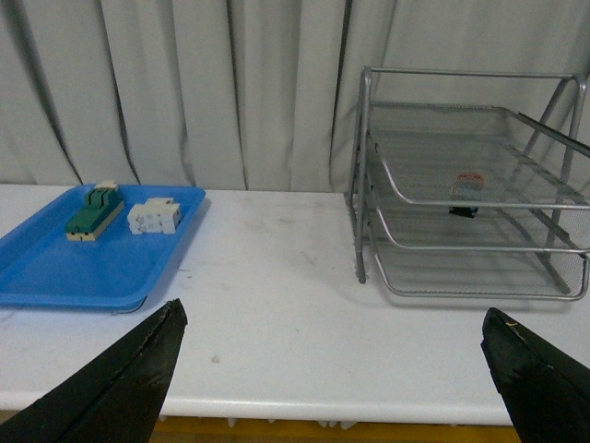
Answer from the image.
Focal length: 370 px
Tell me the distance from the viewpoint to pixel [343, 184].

Approximately 74.1 centimetres

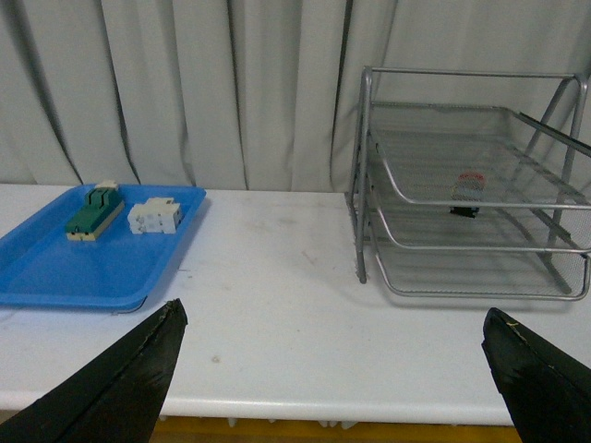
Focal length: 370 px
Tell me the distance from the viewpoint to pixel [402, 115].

Approximately 65.5 centimetres

